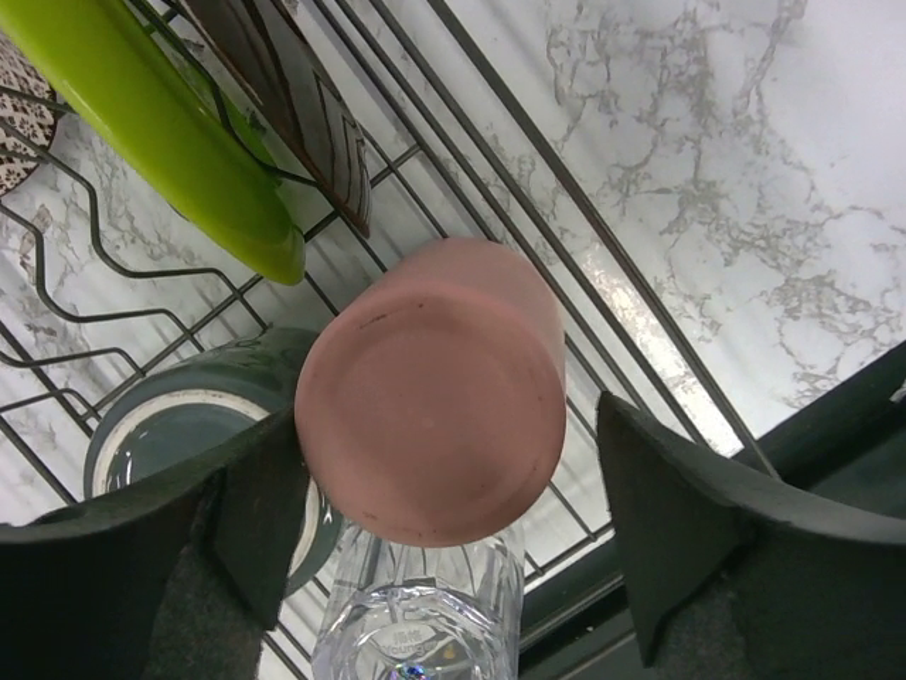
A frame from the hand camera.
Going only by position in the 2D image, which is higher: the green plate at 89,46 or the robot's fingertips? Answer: the green plate at 89,46
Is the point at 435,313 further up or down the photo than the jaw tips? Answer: up
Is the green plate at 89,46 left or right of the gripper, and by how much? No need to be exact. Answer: left 8 centimeters
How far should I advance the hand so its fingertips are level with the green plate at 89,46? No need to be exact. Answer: 5 centimeters
